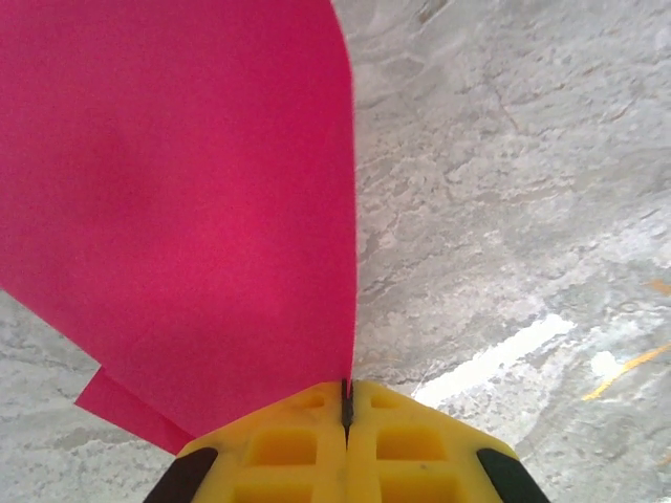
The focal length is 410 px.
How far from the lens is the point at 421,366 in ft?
0.415

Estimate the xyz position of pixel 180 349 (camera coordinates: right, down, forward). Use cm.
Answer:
(-4.9, 3.0, 12.7)

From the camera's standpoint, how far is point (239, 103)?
124mm

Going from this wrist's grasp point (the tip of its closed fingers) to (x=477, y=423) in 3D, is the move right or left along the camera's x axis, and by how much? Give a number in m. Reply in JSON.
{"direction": "right", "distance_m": 0.041}

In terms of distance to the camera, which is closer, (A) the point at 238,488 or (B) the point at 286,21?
(A) the point at 238,488

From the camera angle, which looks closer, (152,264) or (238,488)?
(238,488)

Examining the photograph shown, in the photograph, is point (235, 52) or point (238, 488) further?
point (235, 52)

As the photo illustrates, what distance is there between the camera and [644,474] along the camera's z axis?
129 mm

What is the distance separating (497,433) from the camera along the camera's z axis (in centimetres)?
12.7

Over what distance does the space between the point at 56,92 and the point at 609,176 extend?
17.1 centimetres

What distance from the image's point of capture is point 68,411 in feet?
0.403

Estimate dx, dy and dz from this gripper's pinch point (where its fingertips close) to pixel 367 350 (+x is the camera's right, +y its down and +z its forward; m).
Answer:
(0.007, -0.005, 0.033)

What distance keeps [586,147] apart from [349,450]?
11.8 centimetres

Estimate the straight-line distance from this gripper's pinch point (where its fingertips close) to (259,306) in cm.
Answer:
4.7

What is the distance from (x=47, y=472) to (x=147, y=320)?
54mm

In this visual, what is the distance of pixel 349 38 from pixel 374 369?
0.333ft

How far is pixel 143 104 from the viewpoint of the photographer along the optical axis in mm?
123

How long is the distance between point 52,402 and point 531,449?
0.147m

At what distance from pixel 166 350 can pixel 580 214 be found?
0.136 m

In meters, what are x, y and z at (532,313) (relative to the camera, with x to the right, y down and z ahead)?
(0.060, 0.019, 0.127)

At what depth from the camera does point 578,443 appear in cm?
12.8

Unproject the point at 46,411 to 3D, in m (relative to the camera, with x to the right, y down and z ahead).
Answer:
(-0.089, 0.048, 0.123)

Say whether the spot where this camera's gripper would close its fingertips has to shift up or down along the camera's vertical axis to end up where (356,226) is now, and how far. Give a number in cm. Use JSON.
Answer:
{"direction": "up", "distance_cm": 4.3}

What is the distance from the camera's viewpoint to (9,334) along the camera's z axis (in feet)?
0.401

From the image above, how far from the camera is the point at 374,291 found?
126 millimetres
